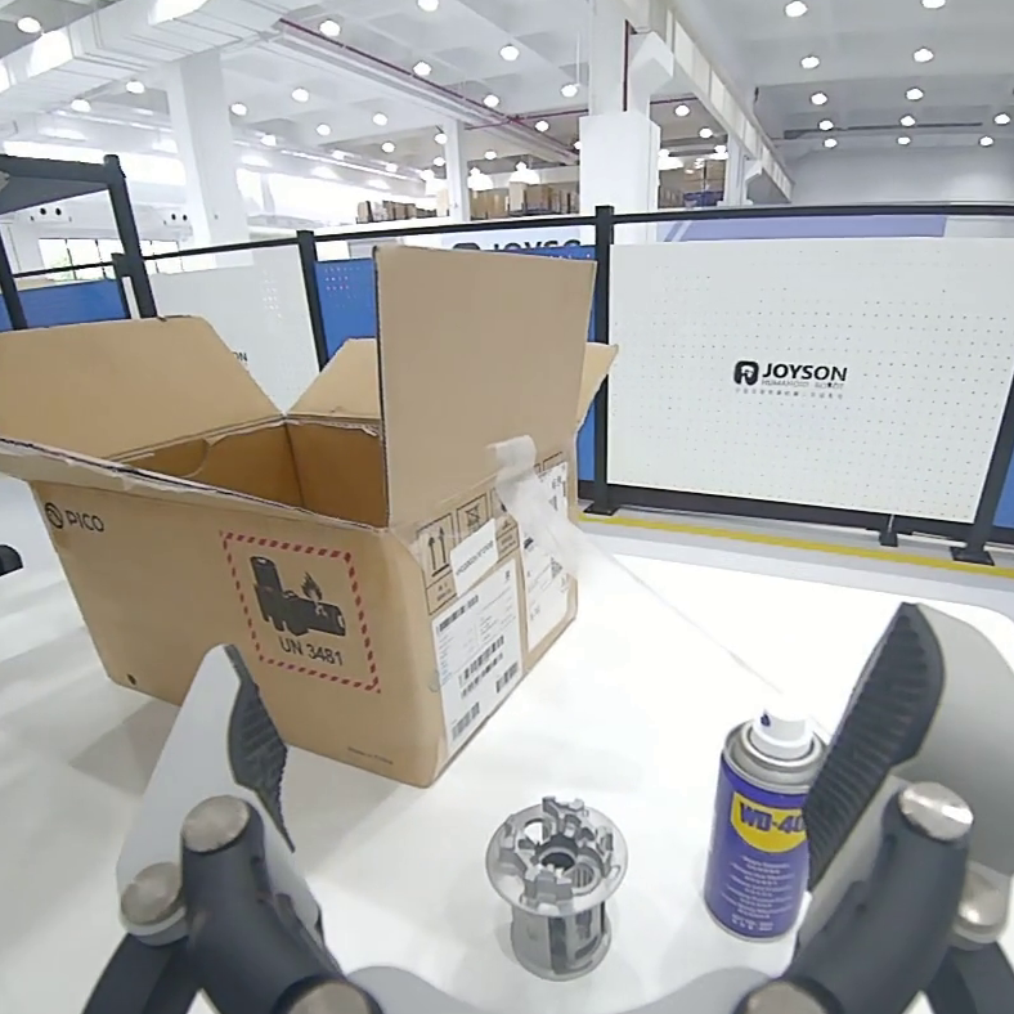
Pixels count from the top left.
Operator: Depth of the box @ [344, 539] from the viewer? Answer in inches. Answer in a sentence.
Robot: From the viewpoint of this photo, the box @ [344, 539] is 11.8 in away.
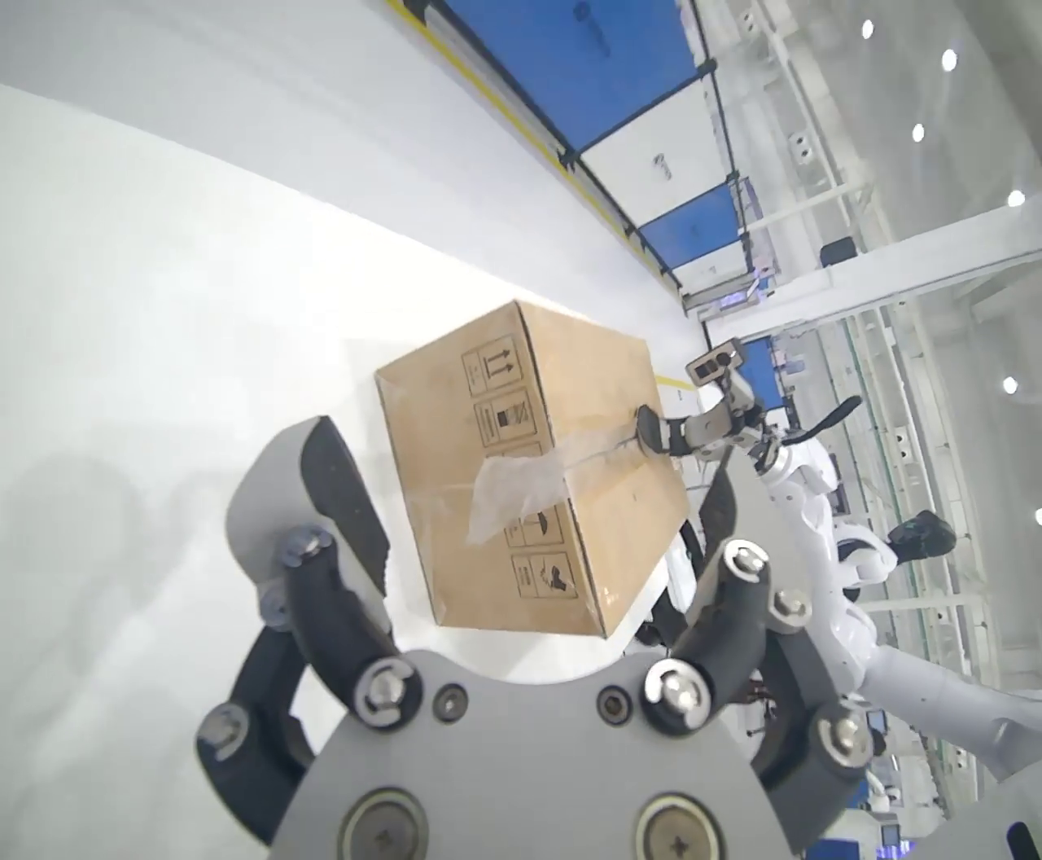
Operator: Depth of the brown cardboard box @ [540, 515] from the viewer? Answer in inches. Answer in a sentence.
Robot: From the viewpoint of this photo, the brown cardboard box @ [540, 515] is 10.4 in away.
